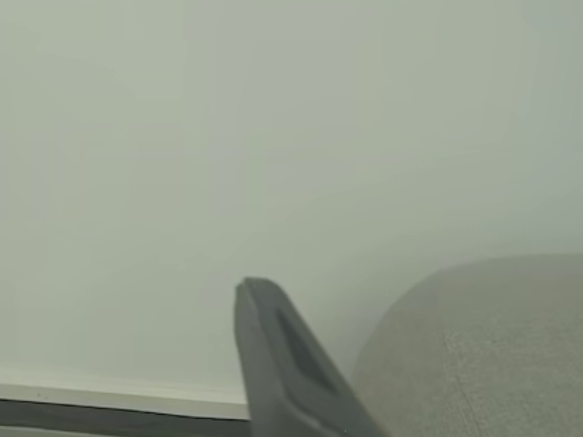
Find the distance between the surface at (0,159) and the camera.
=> Around 60.0 cm
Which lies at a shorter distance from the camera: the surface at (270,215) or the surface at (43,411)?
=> The surface at (270,215)
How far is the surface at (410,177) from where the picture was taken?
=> Around 63.7 cm
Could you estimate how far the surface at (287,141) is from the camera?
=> Around 61.3 cm
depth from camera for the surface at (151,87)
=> Around 57.8 cm
